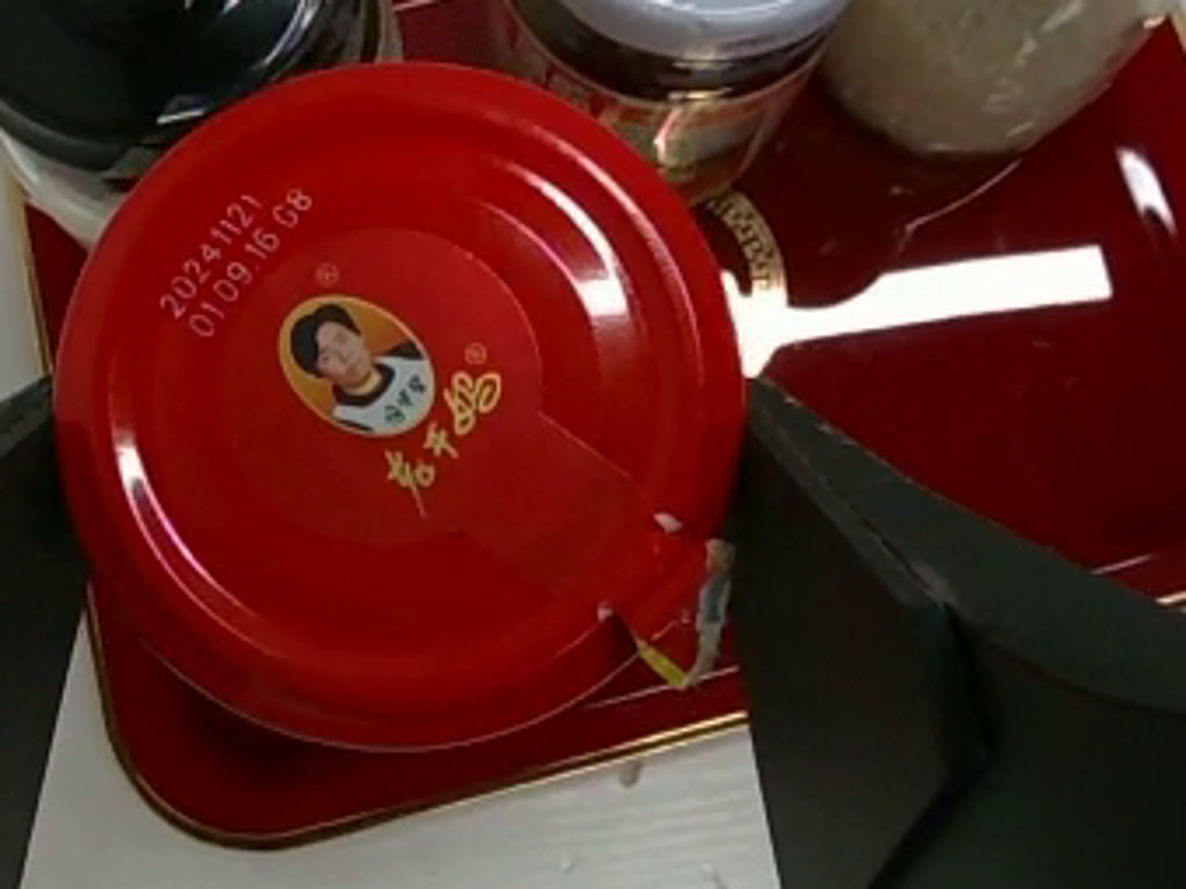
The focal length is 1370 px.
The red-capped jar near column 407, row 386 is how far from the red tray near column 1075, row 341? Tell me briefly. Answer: Straight line: 7.9 inches.
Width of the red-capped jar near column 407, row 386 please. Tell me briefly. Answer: roughly 2.5 inches
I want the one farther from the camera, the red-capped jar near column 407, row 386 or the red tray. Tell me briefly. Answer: The red tray sits farther back.
